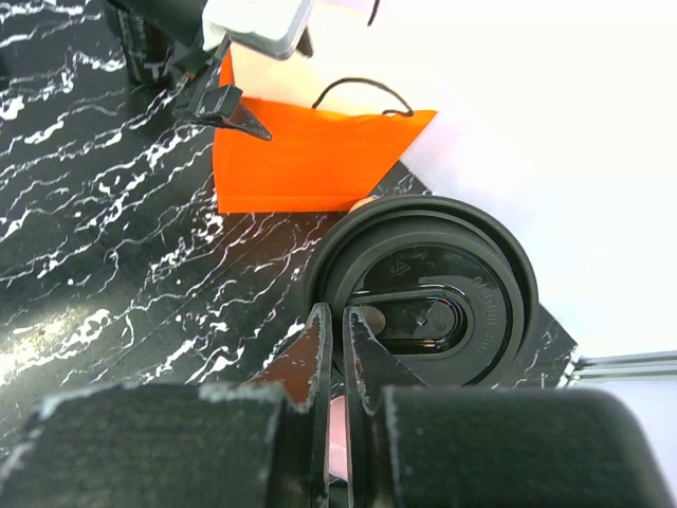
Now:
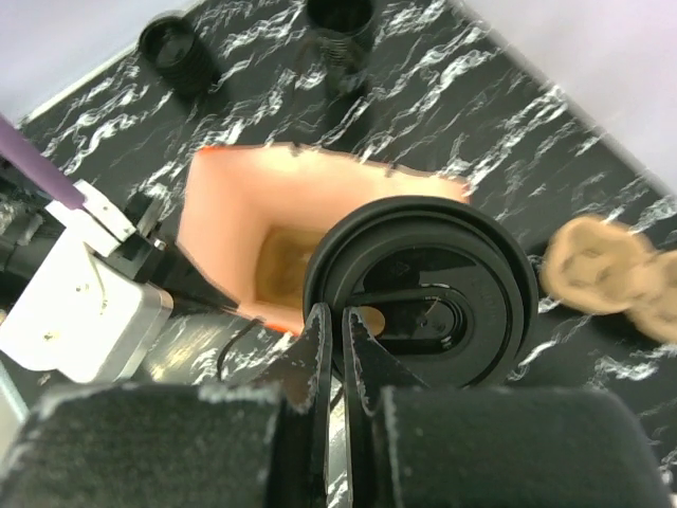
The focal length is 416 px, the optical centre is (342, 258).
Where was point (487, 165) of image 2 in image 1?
hidden
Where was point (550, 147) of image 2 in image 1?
hidden
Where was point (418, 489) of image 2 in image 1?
on the gripper
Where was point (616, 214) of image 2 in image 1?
hidden
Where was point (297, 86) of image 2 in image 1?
[93, 70]
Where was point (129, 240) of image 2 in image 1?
moved
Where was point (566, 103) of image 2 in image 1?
hidden
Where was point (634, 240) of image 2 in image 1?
hidden
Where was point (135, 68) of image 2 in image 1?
out of view
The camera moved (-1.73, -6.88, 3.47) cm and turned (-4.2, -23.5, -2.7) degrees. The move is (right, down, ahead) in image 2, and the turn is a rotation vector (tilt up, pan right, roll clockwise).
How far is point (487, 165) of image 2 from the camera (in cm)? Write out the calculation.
Same point in image 1: hidden, so can't triangulate
Depth by eye ~ 59.1 cm
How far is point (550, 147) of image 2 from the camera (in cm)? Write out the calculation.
Same point in image 1: hidden, so can't triangulate
Depth by eye ~ 59.1 cm
